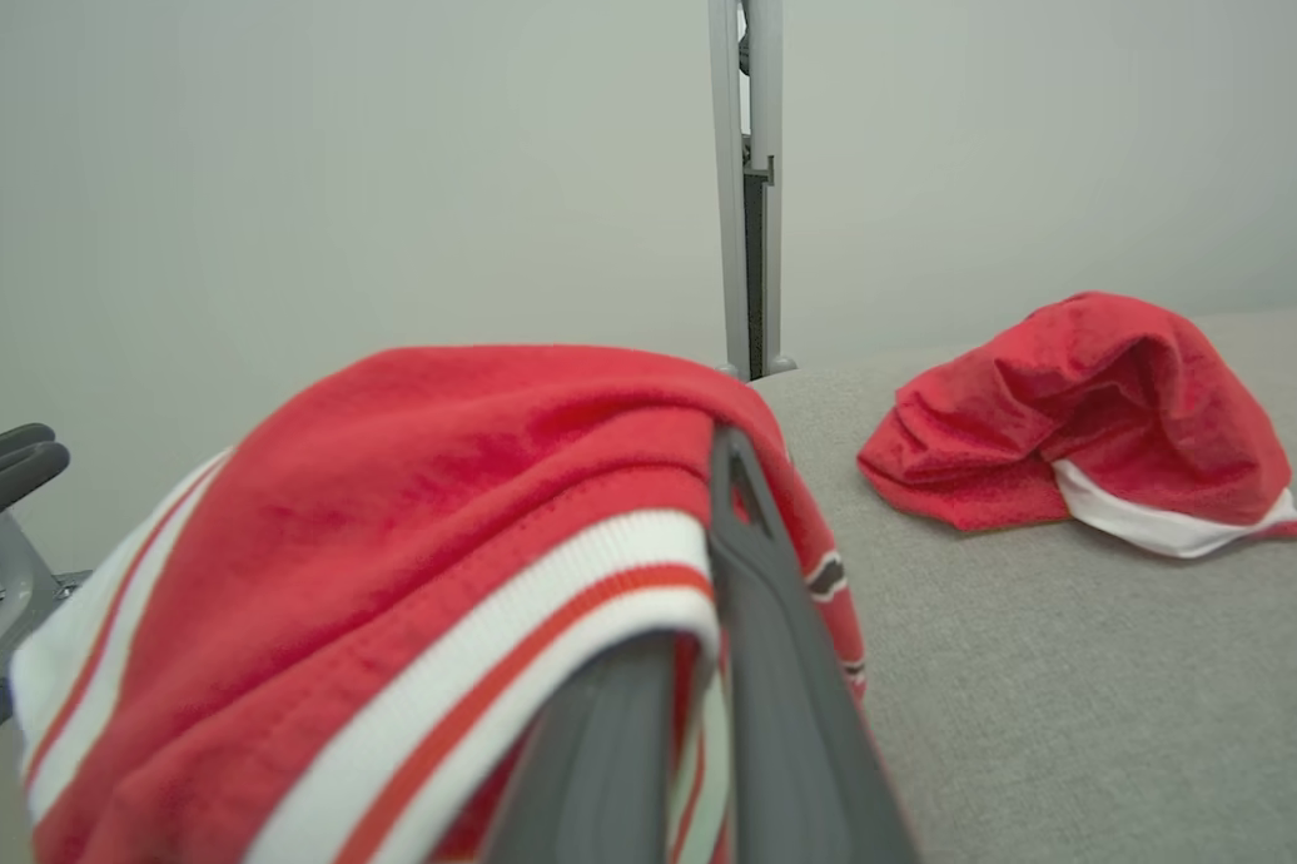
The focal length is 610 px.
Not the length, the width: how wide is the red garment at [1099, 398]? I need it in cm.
The red garment at [1099, 398]: about 10.8 cm.
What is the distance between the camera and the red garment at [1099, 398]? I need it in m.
Its depth is about 0.292 m.
